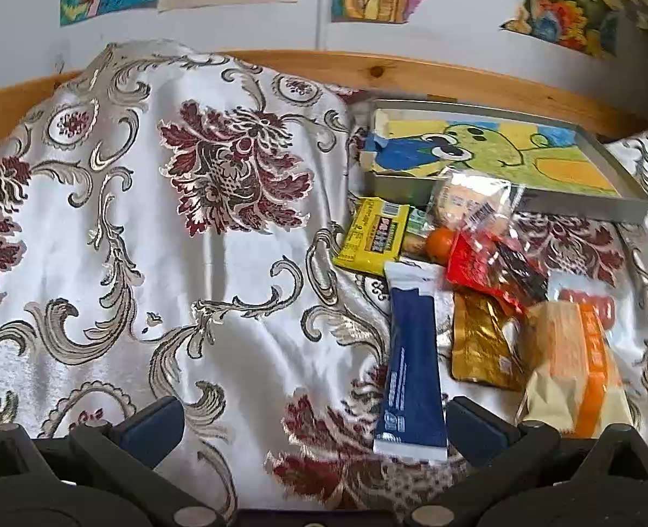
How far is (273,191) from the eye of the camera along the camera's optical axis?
37.8cm

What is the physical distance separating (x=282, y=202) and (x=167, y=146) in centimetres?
12.2

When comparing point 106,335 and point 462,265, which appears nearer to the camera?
point 106,335

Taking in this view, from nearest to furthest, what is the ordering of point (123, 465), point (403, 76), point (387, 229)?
point (123, 465) → point (387, 229) → point (403, 76)

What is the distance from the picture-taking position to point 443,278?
0.342m

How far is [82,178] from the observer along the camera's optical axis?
0.321 meters

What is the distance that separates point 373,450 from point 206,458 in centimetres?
9.3

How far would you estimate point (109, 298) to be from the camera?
267 mm

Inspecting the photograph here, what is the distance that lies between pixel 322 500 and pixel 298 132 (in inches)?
14.14

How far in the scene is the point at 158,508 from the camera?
56mm

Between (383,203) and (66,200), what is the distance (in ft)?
0.987

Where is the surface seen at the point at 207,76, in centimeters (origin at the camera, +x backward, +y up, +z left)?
(-41.6, 21.6, 13.1)

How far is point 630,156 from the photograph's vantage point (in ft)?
1.513

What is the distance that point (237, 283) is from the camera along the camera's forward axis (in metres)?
0.301

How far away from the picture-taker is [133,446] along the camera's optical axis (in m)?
0.094

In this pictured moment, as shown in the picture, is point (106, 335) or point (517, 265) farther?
point (517, 265)

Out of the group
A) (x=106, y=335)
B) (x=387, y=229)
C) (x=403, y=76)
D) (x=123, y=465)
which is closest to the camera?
(x=123, y=465)

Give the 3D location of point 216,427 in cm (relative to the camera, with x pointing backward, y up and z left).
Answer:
(-21.5, -9.4, 6.3)

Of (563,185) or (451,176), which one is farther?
(563,185)

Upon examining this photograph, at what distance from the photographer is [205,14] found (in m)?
0.598

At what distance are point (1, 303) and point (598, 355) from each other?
0.387 meters

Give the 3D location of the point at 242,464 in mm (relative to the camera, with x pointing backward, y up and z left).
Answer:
(-198, -109, 44)

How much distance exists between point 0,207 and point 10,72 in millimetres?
742
